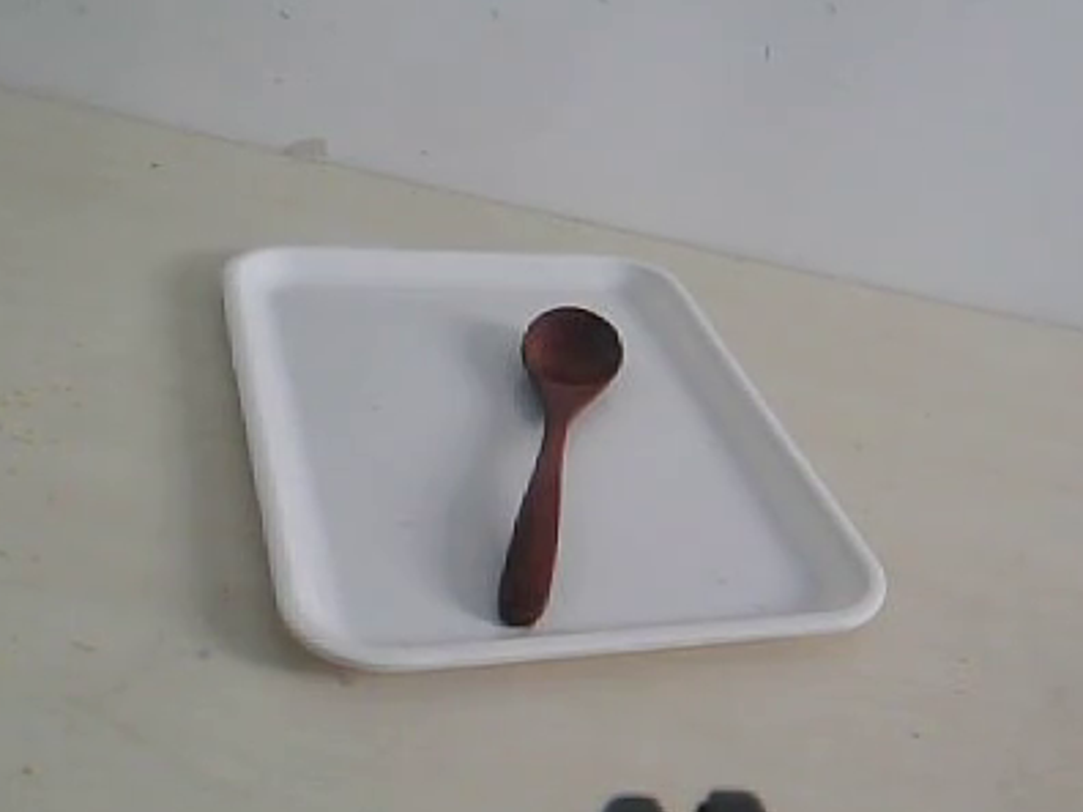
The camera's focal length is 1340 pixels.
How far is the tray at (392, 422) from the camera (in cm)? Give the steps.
Physical size ≈ 19.4 cm
Edges: (256, 467), (774, 422)
Size in the image = √((774 − 256)² + (467 − 422)²) = 520 px
Distance from the camera = focal length × physical size / size in the image = 1340 × 19.4 / 520 = 50.0 cm
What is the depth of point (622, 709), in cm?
39.2
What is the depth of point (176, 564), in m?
0.405
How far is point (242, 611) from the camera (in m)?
0.394
